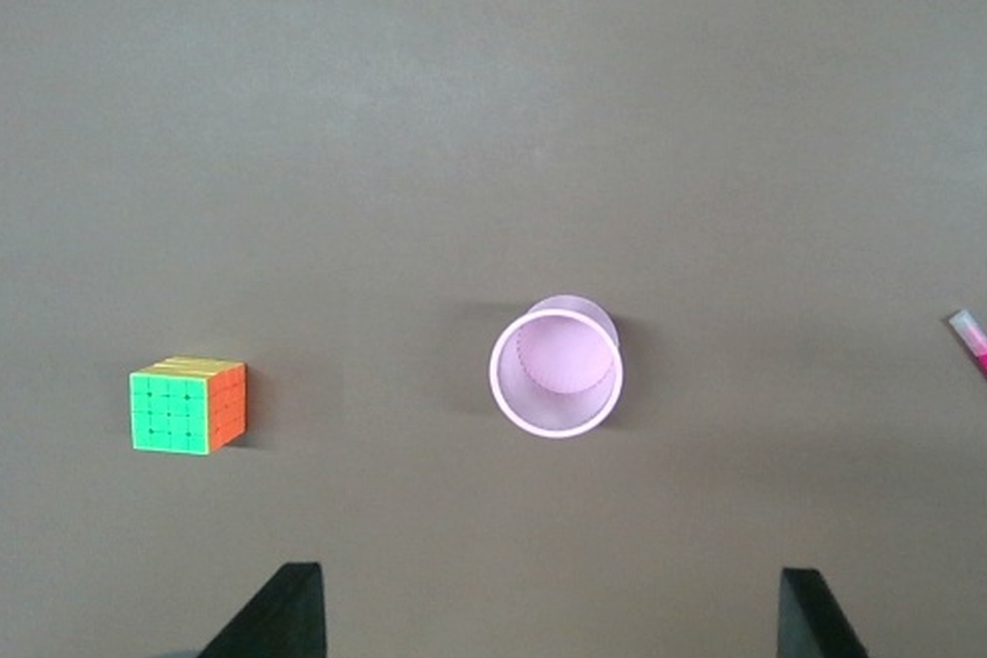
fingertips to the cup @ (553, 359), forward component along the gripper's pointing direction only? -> 44.2 centimetres
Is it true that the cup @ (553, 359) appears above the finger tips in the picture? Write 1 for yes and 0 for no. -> 1
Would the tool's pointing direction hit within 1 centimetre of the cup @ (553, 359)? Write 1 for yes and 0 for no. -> 0
